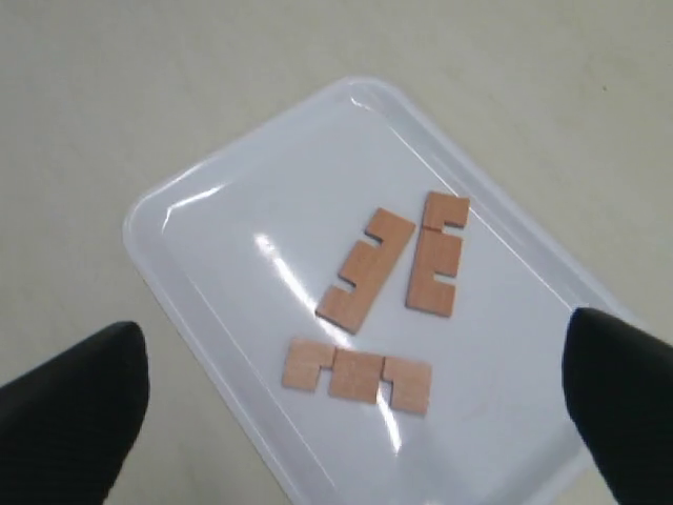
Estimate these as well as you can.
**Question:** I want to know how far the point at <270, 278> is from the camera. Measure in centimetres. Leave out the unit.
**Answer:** 29.6

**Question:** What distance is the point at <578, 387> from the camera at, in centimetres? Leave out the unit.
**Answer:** 11.3

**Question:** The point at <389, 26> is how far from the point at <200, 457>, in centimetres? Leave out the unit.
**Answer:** 30.9

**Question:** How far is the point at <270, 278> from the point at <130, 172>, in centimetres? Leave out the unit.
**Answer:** 11.6

